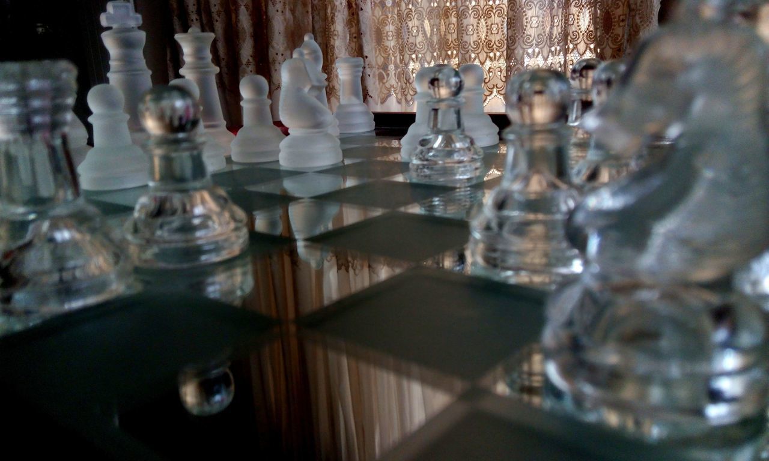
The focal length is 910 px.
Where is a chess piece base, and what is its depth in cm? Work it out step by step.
Pixel: (185, 229)
Edge pixels: (125, 232), (245, 224)
Size in the image = √((245 - 125)² + (232 - 224)²) = 120 px
Real size ≈ 2.7 cm
Distance from the camera = focal length · real size / size in the image = 910 · 2.7 / 120 = 20.5 cm
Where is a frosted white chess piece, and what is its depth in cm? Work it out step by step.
Pixel: (205, 82)
Edge pixels: (189, 29), (227, 156)
Size in the image = √((227 - 189)² + (156 - 29)²) = 133 px
Real size ≈ 5.2 cm
Distance from the camera = focal length · real size / size in the image = 910 · 5.2 / 133 = 35.6 cm
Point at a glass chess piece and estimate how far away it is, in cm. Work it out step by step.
Pixel: (530, 191)
Edge pixels: (521, 283), (544, 69)
Size in the image = √((544 - 521)² + (283 - 69)²) = 215 px
Real size ≈ 4.6 cm
Distance from the camera = focal length · real size / size in the image = 910 · 4.6 / 215 = 19.5 cm
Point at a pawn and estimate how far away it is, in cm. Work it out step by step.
Pixel: (181, 192)
Edge pixels: (164, 87), (192, 265)
Size in the image = √((192 - 164)² + (265 - 87)²) = 180 px
Real size ≈ 4.1 cm
Distance from the camera = focal length · real size / size in the image = 910 · 4.1 / 180 = 20.7 cm
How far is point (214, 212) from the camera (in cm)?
20.8
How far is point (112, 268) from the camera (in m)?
0.18
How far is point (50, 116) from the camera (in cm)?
18.6
